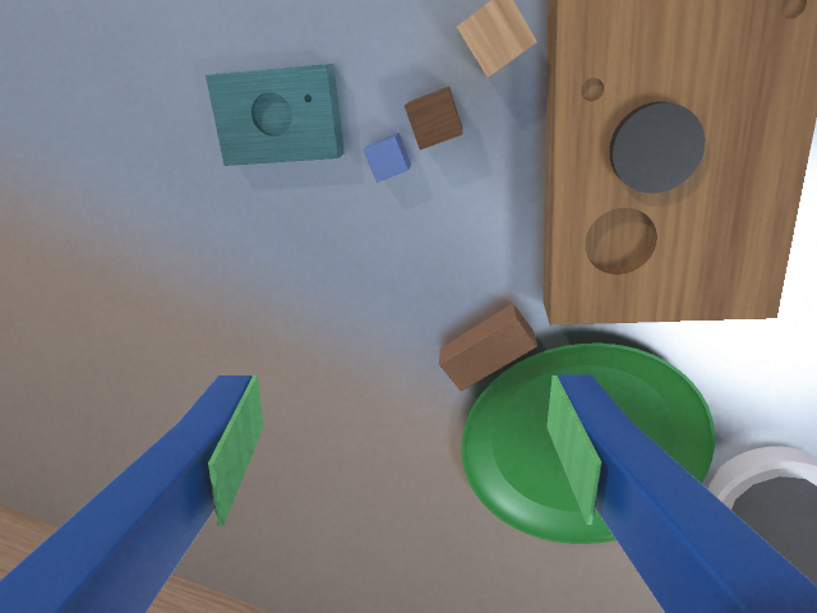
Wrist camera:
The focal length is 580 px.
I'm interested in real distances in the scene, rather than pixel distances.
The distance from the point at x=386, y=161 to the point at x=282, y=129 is 2.6 inches.
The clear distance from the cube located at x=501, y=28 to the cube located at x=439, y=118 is 0.8 inches.
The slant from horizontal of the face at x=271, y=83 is 0°.
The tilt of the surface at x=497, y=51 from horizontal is 0°.
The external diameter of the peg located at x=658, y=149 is 1.8 inches.
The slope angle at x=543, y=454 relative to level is 0°.
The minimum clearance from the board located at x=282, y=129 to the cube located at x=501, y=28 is 2.9 inches.
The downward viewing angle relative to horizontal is 65°.
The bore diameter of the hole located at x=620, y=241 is 1.6 inches.
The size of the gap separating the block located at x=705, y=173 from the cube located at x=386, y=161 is 3.2 inches.
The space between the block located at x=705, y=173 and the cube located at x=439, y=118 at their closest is 1.9 inches.
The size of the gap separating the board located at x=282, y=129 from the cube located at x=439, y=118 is 1.7 inches.
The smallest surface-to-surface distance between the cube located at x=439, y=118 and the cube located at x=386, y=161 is 0.4 inches.
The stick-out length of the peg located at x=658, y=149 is 0.3 inches.
